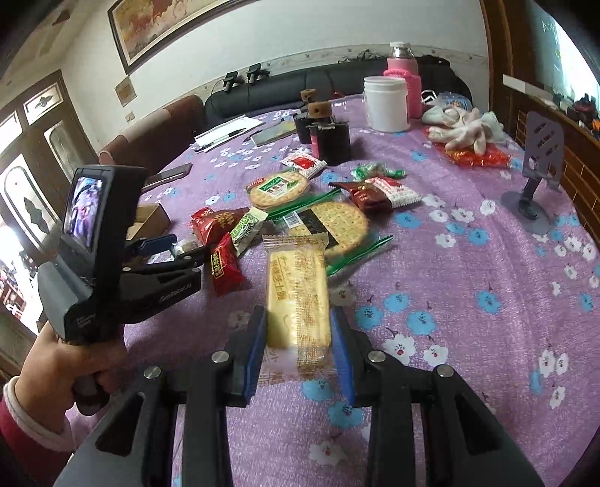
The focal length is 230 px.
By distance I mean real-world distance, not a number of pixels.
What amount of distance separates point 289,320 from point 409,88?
504mm

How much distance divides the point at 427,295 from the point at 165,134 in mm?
1749

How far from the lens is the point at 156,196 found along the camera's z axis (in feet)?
1.37

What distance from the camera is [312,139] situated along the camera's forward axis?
0.30 metres

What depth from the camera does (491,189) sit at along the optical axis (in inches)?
8.26

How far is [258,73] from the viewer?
49.08 inches

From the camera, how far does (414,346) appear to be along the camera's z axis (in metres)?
0.14

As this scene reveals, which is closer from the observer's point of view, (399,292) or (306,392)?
(306,392)

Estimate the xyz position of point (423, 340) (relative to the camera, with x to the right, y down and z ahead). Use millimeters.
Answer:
(88, 62, 137)

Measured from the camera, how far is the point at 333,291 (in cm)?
18.4

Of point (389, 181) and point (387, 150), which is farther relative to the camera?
point (387, 150)

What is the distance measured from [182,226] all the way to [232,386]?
0.30 m

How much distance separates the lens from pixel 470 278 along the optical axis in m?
0.15

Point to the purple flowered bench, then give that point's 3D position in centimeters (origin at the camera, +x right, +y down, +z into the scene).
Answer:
[468, 299], at (13.5, 3.8, 14.4)

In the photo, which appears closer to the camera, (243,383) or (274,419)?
(243,383)

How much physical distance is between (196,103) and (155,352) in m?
2.00

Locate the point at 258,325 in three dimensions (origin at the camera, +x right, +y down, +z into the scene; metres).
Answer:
(-0.018, 0.033, 0.098)

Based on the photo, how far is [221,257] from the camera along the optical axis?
212 mm

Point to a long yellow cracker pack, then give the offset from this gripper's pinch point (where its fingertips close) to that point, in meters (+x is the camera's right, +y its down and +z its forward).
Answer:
[298, 295], offset (-0.001, -0.012, -0.001)
